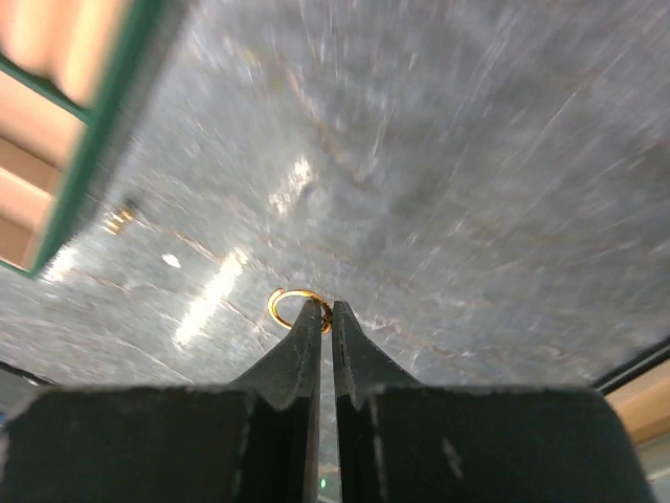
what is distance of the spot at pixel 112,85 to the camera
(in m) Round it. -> about 0.13 meters
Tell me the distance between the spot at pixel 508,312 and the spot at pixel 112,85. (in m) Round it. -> about 0.19 meters
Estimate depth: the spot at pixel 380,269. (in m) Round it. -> about 0.19 meters
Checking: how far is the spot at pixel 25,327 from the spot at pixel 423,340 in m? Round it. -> about 0.22 meters
